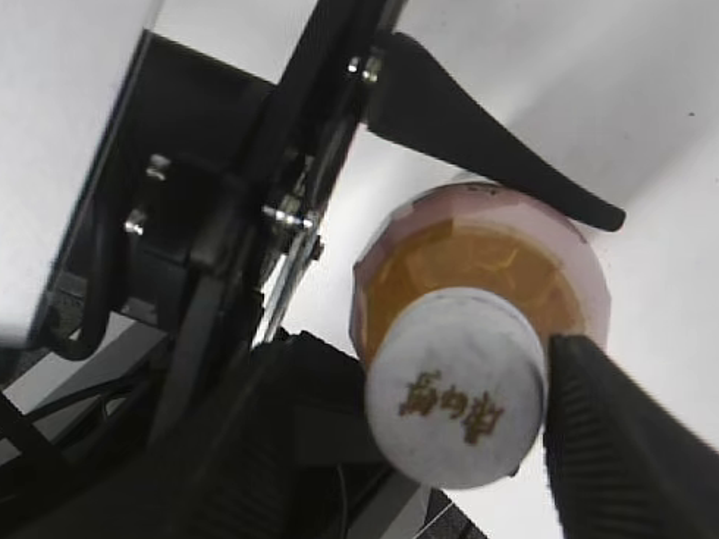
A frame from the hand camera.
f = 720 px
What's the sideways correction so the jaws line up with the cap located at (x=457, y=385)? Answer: Right by 0.006 m.
